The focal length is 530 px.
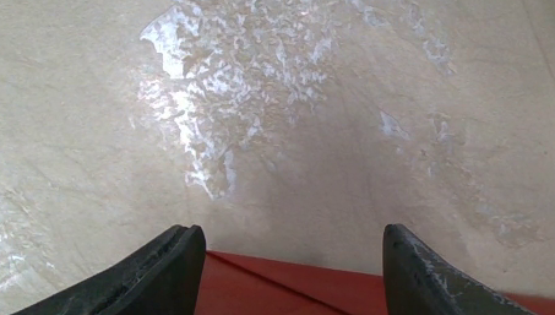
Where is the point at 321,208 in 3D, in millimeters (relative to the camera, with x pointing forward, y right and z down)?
(215, 18, 21)

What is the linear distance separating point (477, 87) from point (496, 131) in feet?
0.069

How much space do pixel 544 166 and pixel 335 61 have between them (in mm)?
103

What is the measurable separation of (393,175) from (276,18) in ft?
0.262

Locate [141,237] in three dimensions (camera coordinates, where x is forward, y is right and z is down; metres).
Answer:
(0.209, -0.052, 0.031)

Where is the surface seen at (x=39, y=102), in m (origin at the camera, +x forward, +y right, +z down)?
(0.204, -0.089, -0.021)

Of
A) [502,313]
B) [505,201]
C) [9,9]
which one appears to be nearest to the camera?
[502,313]

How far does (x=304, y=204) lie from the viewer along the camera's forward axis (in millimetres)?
214

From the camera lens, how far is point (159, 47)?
20.7 centimetres

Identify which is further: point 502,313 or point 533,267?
point 533,267

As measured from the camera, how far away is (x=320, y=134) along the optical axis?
0.214m

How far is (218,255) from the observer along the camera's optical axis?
21.1cm

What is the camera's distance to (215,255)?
212 millimetres

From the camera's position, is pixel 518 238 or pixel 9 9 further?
pixel 518 238

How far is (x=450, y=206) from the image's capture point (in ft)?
0.721

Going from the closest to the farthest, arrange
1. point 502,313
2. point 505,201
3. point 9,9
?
1. point 502,313
2. point 9,9
3. point 505,201

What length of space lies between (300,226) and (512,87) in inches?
4.29

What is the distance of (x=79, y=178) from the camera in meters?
0.206

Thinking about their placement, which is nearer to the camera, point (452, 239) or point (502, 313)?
point (502, 313)

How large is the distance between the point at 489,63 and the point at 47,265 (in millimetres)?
195

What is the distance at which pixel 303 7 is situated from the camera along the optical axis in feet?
0.692

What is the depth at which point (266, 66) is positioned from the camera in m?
0.211

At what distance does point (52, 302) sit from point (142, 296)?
1.5 cm
